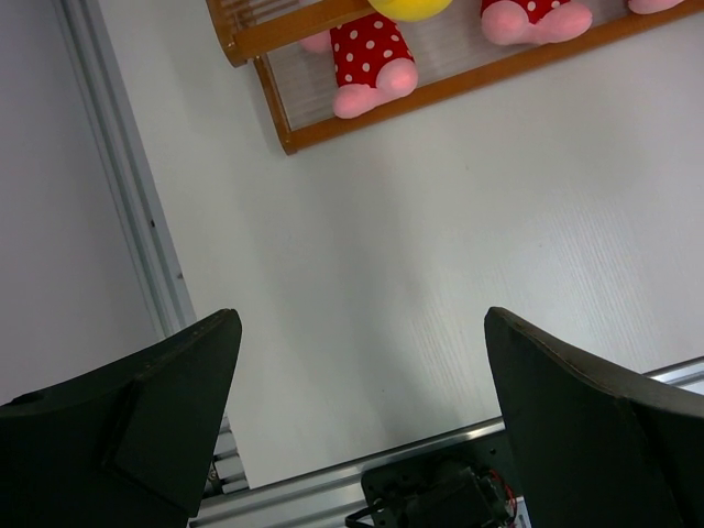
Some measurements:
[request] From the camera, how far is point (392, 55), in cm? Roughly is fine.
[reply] 40 cm
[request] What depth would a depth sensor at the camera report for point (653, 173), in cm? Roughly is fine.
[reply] 46 cm
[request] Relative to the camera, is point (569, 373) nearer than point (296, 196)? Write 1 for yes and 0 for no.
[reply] 1
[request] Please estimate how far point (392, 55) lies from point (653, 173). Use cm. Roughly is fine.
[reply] 31 cm
